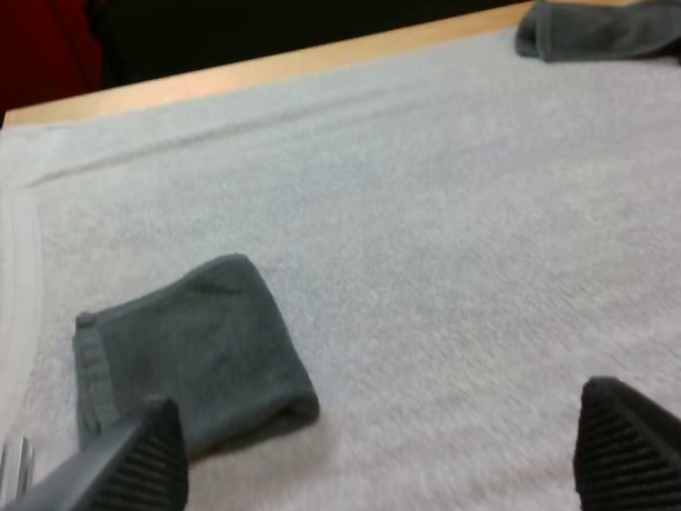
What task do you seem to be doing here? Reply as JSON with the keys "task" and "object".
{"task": "folding or moving cloth", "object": "dark grey cloth"}
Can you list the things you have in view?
I can see a dark grey folded cloth, another dark grey cloth at the far edge, a pale covering over a surface with a wooden edge, and my dark gripper fingers.
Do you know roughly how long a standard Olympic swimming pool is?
50 metres
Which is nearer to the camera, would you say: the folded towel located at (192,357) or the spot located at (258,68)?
the folded towel
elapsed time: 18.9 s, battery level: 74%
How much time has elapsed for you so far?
The elapsed time is 18.9 s.
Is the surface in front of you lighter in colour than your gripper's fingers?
Yes, it's lighter.
